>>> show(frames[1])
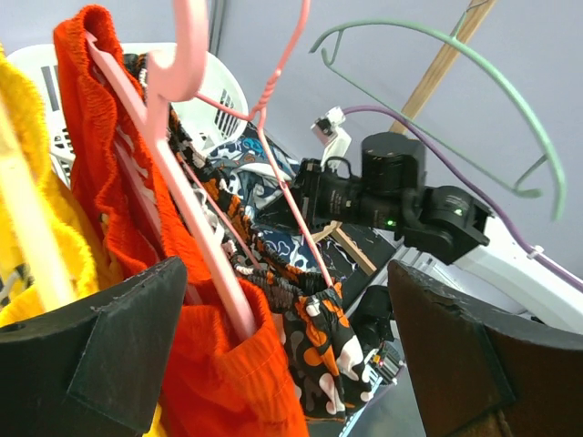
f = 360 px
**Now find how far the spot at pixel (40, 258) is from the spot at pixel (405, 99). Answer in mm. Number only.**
714

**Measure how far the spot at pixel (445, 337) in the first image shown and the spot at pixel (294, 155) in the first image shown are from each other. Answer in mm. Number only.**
907

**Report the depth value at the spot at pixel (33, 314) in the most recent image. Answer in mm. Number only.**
208

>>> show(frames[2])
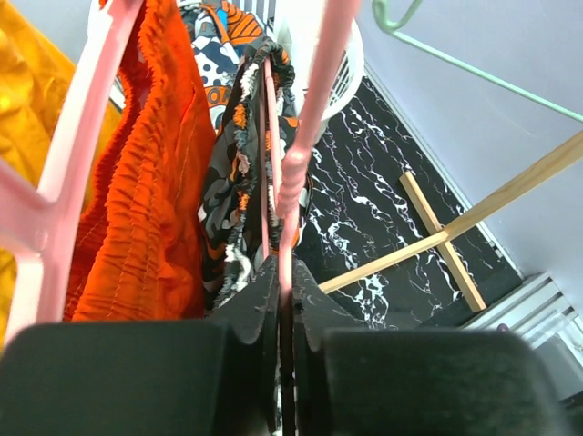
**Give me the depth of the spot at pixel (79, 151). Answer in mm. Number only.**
117

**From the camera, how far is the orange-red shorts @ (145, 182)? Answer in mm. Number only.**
163

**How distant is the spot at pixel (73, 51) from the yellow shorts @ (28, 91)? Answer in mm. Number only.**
516

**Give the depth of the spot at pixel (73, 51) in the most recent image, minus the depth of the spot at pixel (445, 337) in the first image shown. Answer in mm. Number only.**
524

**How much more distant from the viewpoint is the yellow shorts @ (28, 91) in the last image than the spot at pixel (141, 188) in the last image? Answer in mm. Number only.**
54

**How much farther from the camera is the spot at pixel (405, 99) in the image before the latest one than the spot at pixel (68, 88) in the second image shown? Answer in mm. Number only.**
448

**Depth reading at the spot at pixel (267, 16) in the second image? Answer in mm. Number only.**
659

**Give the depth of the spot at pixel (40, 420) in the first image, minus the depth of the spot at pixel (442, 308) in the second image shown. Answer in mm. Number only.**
-533

